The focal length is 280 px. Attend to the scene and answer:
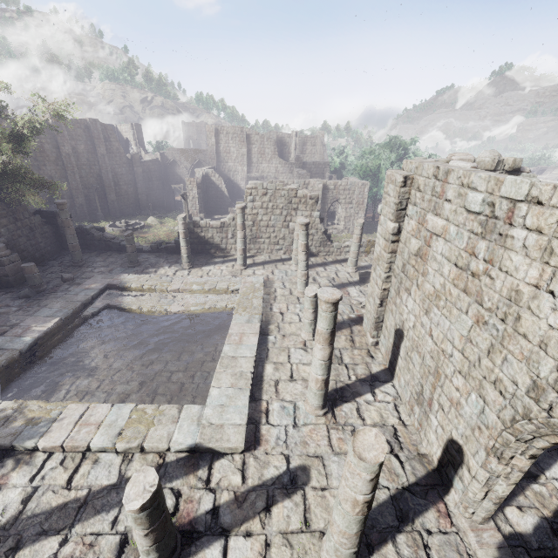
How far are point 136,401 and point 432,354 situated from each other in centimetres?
885

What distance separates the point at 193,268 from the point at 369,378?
493 inches

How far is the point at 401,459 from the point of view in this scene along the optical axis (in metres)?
7.23

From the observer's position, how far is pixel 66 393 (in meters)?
8.96

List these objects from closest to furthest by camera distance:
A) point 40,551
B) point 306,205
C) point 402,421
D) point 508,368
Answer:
1. point 508,368
2. point 40,551
3. point 402,421
4. point 306,205

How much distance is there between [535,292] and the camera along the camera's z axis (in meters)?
4.52

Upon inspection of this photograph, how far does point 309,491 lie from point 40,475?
6.26 metres

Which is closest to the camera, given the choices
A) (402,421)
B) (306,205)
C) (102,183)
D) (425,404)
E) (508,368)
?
(508,368)

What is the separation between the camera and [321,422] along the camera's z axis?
26.6 ft

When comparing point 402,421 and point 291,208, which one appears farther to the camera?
point 291,208

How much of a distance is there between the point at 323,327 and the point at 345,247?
1392 centimetres

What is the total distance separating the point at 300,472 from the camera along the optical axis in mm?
6789

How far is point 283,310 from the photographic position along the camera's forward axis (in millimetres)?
13328

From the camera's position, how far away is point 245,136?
44906 mm

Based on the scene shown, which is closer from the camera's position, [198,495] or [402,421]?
[198,495]

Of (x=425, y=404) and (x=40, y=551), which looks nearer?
(x=40, y=551)

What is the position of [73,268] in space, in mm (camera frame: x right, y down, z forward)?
(-12706, -620, 17266)

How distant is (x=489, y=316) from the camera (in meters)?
5.47

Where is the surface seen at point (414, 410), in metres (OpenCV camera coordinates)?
(3.96, 3.83, 8.14)

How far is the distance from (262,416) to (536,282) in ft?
23.3

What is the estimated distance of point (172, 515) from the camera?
5930 mm

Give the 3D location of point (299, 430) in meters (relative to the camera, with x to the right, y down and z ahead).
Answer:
(0.58, 4.25, 7.84)

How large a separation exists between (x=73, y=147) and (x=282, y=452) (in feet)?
139
